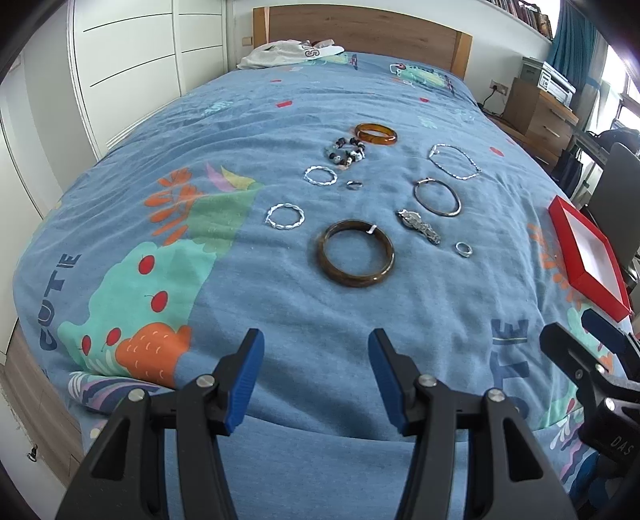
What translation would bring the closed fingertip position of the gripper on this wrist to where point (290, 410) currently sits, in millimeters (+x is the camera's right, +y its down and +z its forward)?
(-18, 62, 17)

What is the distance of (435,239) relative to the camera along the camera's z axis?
24.5 centimetres

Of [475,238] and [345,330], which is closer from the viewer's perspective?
[345,330]

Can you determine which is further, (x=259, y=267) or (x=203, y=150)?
(x=203, y=150)

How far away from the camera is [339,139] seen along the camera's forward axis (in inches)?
13.63

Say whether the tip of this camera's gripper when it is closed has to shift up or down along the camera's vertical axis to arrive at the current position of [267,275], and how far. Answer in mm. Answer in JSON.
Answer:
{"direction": "up", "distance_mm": 29}

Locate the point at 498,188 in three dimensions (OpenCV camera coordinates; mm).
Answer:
(314, -140, 321)

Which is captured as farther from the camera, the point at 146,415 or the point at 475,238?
the point at 475,238

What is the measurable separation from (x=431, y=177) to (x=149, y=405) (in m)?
0.379

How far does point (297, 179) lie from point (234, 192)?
0.080 m

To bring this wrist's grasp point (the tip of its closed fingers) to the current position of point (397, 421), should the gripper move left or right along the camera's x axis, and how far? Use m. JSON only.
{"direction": "right", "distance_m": 0.027}

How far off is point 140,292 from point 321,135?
1.134ft

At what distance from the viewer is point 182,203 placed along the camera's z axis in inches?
10.43

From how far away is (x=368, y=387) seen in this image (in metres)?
0.156

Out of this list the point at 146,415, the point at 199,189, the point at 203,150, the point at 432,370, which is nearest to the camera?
the point at 146,415

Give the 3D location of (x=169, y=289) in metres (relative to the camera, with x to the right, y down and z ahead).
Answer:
(-0.139, 0.019, 0.202)

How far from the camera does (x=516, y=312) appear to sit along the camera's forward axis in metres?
0.191

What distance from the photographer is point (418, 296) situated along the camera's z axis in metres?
0.201

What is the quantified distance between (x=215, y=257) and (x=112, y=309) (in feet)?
0.414

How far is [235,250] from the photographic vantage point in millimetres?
226

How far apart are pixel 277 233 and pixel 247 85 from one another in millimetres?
753

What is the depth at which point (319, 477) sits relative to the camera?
10.7cm

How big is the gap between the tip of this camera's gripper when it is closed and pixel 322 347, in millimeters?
48

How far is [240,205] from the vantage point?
0.858 ft

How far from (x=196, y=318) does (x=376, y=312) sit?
0.148m

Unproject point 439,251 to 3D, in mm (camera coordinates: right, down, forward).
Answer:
(128, -19, 234)

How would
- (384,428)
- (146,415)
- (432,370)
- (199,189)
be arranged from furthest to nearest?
(199,189) → (432,370) → (384,428) → (146,415)
